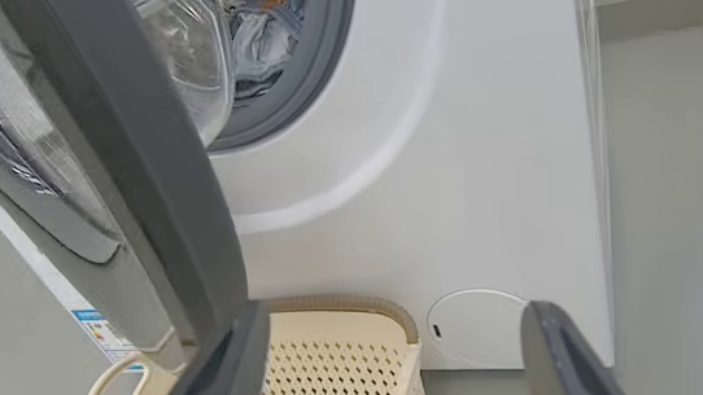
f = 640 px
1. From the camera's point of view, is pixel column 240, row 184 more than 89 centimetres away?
nope
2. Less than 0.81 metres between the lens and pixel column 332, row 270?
yep
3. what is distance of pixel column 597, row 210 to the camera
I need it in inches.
17.7 inches
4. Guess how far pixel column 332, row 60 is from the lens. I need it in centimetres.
45.5 centimetres
